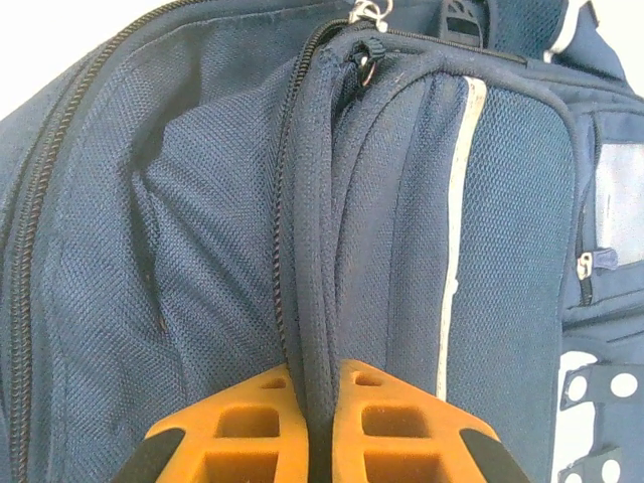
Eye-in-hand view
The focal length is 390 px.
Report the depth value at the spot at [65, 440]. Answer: 10 centimetres, roughly.
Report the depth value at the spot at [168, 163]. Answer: 11 centimetres, roughly.
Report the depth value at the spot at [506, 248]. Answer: 13 centimetres, roughly.
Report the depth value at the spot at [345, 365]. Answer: 9 centimetres, roughly.
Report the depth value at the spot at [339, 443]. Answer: 6 centimetres, roughly.
